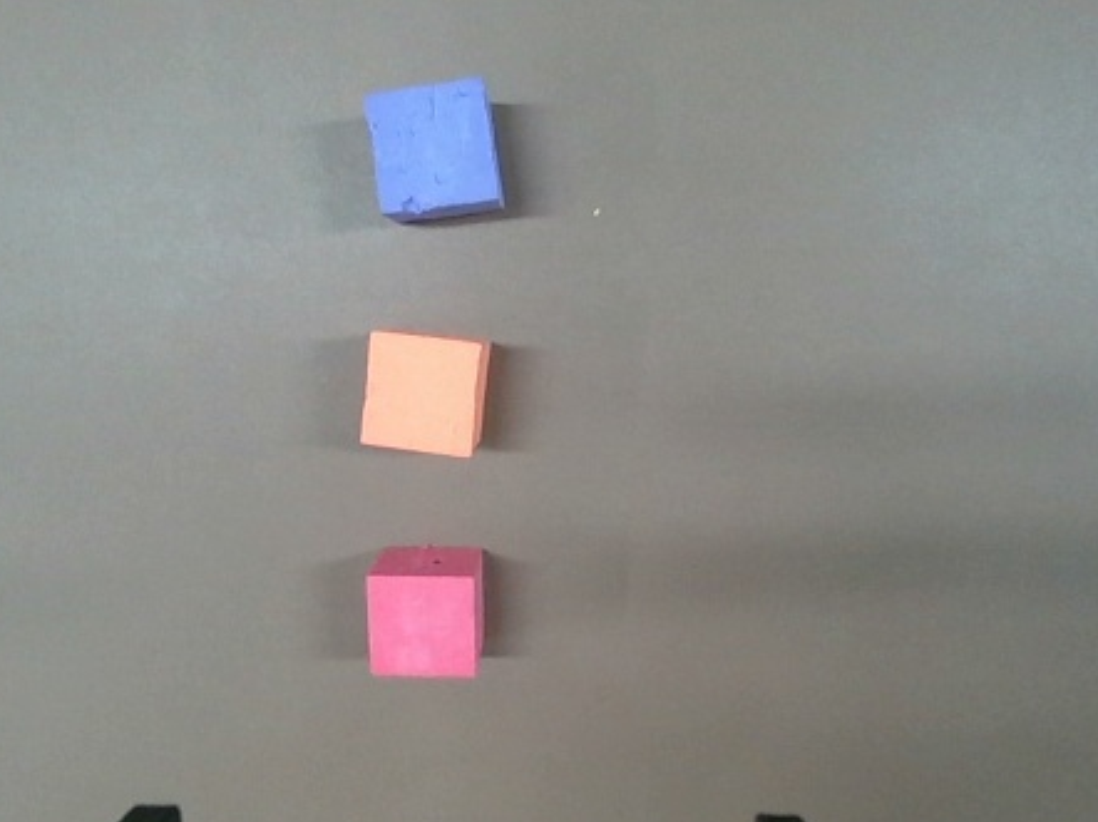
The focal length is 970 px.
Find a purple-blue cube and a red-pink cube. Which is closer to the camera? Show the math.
Purple-blue cube: at (435, 147), depth ≈ 48.2 cm
Red-pink cube: at (426, 614), depth ≈ 53.5 cm
Comparison: 48.2 < 53.5
Closer: purple-blue cube
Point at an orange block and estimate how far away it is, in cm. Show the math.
Position in the image: (426, 391)
Edges: (365, 387), (486, 401)
Span in pixels = √((486 − 365)² + (401 − 387)²) = 122 px
Actual span ≈ 6.4 cm
Distance from the camera = focal length × actual span ÷ span in pixels = 970 × 6.4 ÷ 122 = 50.9 cm
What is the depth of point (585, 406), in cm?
56.5
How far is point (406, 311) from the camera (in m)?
0.557
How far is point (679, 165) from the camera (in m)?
0.536
